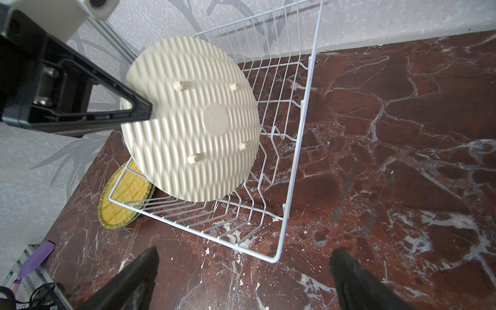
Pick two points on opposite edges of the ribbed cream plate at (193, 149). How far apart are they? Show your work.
Physical size ~ 17.0 cm
Edge pixels: (185, 200), (198, 39)
Apparent size = sqrt((198 - 185)**2 + (200 - 39)**2) = 162 px
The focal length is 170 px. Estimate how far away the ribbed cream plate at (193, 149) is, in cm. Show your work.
Distance from the camera = focal length * physical size / apparent size = 170 * 17.0 / 162 = 17.8 cm
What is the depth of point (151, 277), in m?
0.088
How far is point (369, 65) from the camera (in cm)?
36.8
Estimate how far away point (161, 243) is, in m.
0.380
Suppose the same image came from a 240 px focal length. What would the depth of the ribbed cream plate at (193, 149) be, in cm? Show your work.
Distance from the camera = focal length * physical size / apparent size = 240 * 17.0 / 162 = 25.2 cm
